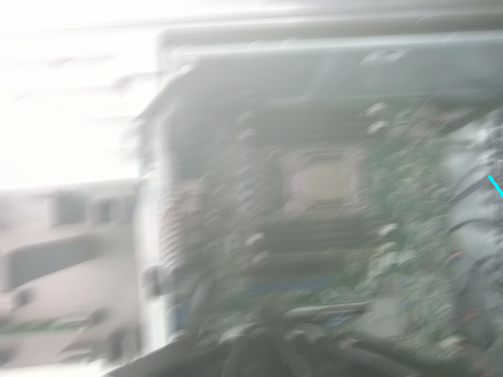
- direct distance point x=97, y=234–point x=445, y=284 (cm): 41
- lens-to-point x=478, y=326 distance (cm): 35
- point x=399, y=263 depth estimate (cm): 36
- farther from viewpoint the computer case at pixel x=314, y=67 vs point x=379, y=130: point x=379, y=130
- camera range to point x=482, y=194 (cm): 37
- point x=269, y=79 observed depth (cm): 29
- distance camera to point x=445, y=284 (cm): 36
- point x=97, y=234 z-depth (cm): 36
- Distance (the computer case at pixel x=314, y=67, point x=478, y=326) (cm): 34
